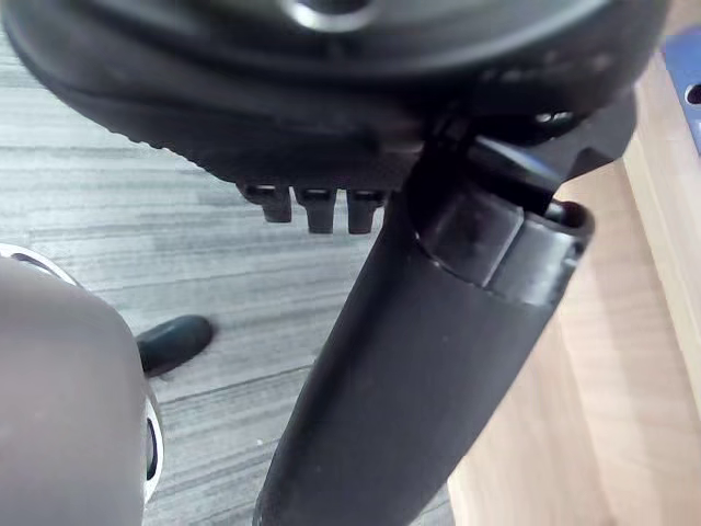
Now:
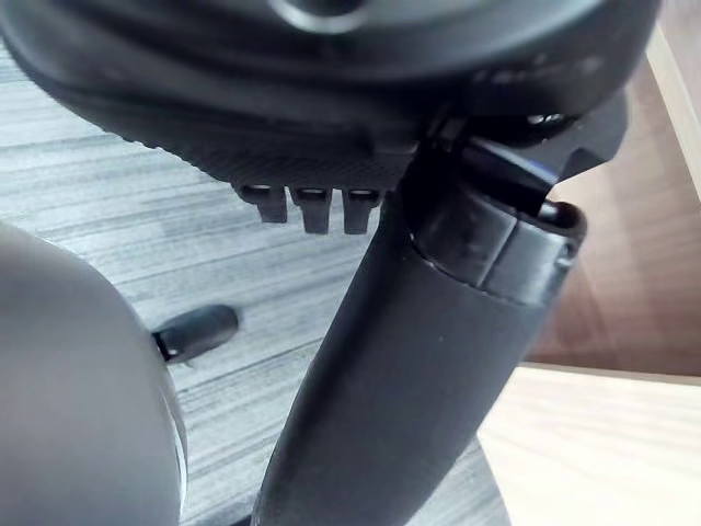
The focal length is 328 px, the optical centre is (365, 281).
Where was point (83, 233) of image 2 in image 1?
[73, 238]
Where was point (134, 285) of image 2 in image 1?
[112, 294]
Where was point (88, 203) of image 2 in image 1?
[84, 209]
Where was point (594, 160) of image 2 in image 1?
on the gripper
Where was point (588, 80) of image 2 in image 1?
on the gripper
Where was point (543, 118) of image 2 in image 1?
on the gripper
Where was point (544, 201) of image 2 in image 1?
on the gripper
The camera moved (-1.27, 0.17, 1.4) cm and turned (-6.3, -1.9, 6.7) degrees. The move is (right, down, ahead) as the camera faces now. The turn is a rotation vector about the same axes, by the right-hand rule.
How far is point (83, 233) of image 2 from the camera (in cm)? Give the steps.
In image 1: (73, 238)
Lens distortion: small
With the camera's turn undone = (73, 238) rotated by (6.3, 1.9, -6.7) degrees = (83, 236)
Parallax in y = 236 - 233 = 3 px, too small to triangulate
Depth by eye ~ 50.0 cm
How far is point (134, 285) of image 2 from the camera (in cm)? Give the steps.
In image 1: (112, 294)
Lens distortion: small
With the camera's turn undone = (112, 294) rotated by (6.3, 1.9, -6.7) degrees = (131, 286)
Parallax in x = 131 - 134 = -3 px, too small to triangulate
Depth by eye ~ 51.3 cm
